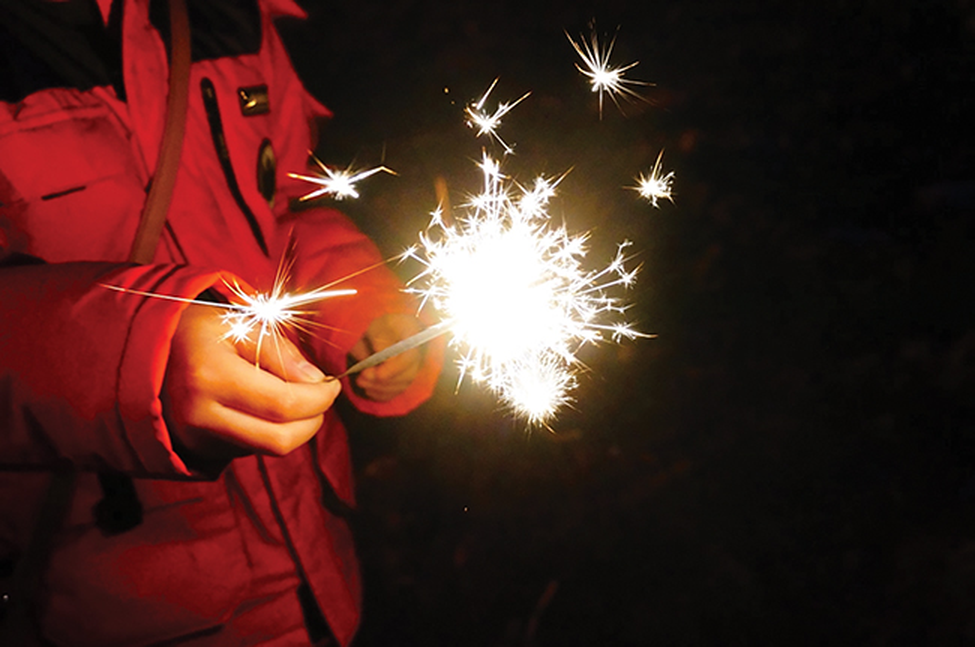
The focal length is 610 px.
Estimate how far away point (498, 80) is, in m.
0.578
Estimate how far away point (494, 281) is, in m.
0.405
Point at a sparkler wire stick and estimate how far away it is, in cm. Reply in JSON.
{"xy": [399, 349], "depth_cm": 33.7}
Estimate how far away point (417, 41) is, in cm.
55.7
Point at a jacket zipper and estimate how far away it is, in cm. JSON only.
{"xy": [225, 159], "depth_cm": 40.6}
